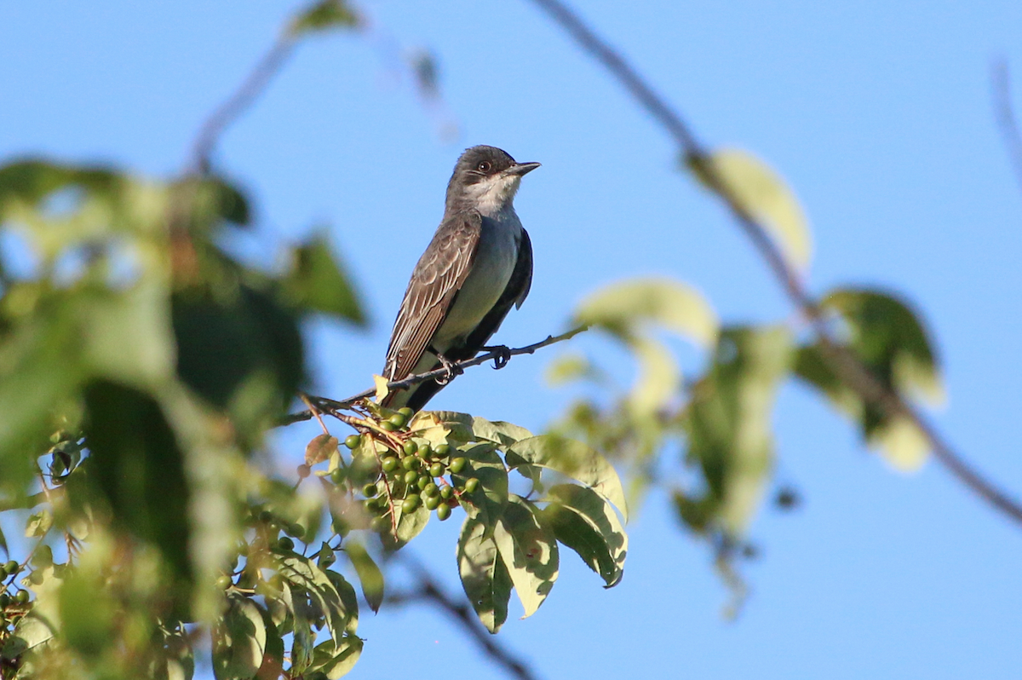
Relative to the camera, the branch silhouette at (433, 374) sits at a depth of 104.0 centimetres.
